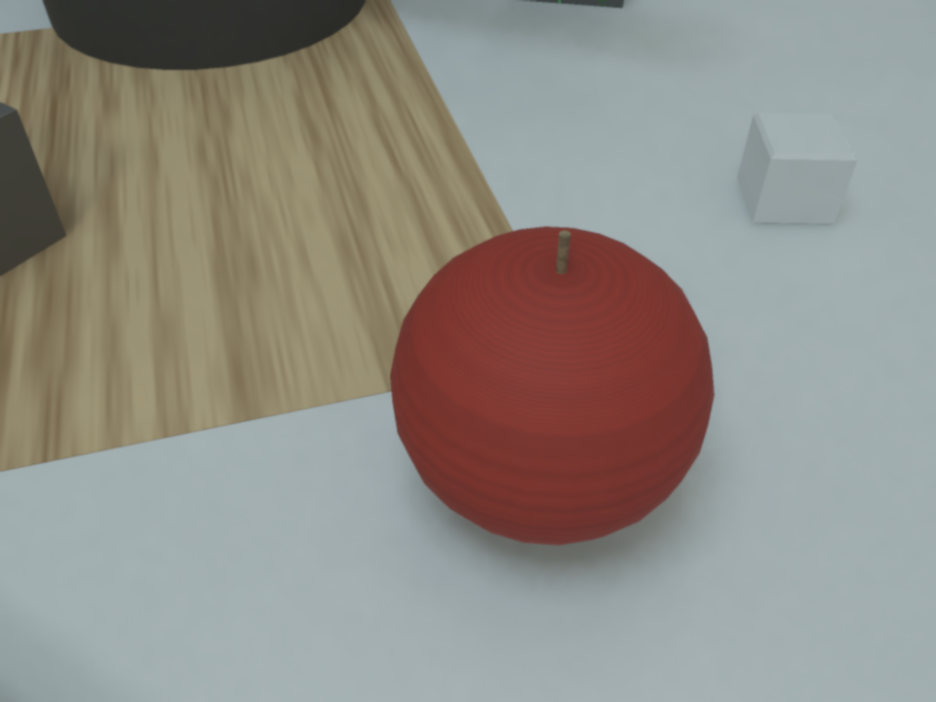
The photo places the spot at pixel column 139, row 22 at a depth of 0.400 meters.
The spot at pixel column 579, row 341 sits 0.188 meters from the camera.
Along the camera's viewing axis, the spot at pixel column 531, row 393 is 0.186 meters out.
In terms of distance to the camera, between the spot at pixel column 777, row 562 and the spot at pixel column 455, row 471 the larger belongs to the spot at pixel column 777, row 562.
